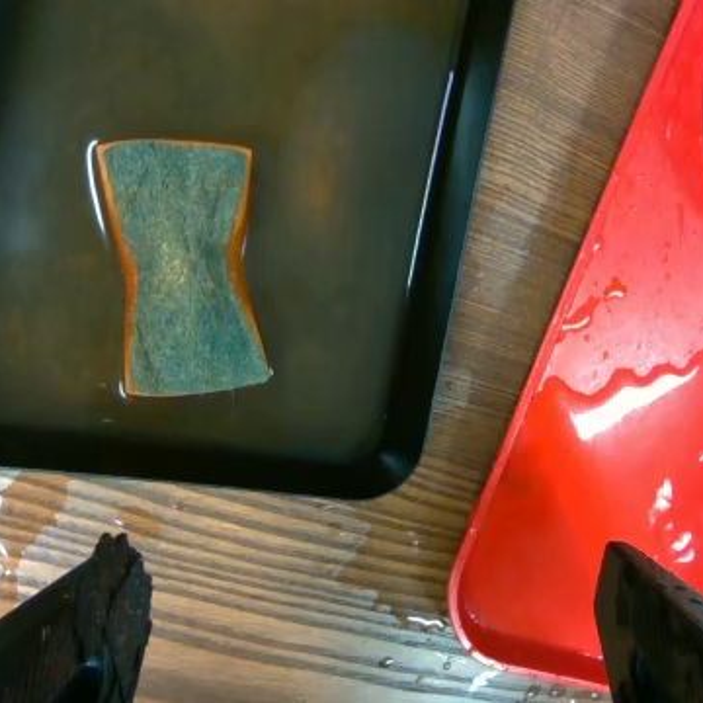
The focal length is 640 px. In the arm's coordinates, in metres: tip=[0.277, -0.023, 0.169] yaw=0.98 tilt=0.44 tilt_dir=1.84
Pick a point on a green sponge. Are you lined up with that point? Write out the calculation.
Green sponge: at (172, 182)
Going straight down, the gripper lands at: (249, 391)
Offset right in the picture ≈ -0.025 m
Offset up in the picture ≈ 0.076 m
Picture right, in the arm's axes = (cos(yaw), sin(yaw)) = (cos(0.98), sin(0.98)) = (0.557, 0.830)
Picture up, in the arm's axes = (-sin(yaw), cos(yaw)) = (-0.830, 0.557)
Move = offset right · picture right + offset up · picture up = -0.025 · (0.557, 0.830) + 0.076 · (-0.830, 0.557) = (-0.077, 0.022) m
Target = tip + move = (0.277, -0.023) + (-0.077, 0.022) = (0.200, -0.001) m
Distance to move = √((-0.077)² + 0.022²) = 0.080 m
Lined up (within 0.02 m)? 0.080 ≥ 0.02, so no
